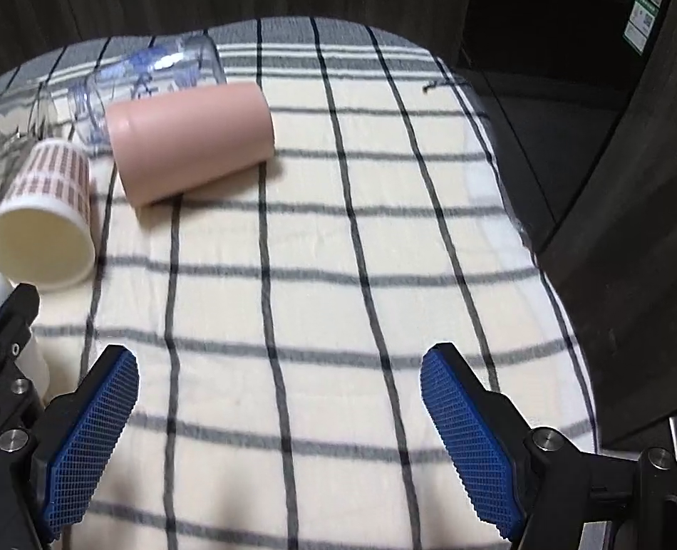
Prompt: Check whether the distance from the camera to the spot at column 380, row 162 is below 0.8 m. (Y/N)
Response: Y

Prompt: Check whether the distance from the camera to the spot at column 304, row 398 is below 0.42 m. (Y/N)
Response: Y

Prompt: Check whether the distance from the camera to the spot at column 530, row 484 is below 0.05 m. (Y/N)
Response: N

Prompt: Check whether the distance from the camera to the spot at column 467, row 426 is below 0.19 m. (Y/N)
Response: Y

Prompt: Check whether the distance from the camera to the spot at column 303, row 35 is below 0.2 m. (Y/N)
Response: N

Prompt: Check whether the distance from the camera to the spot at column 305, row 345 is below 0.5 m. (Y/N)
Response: Y

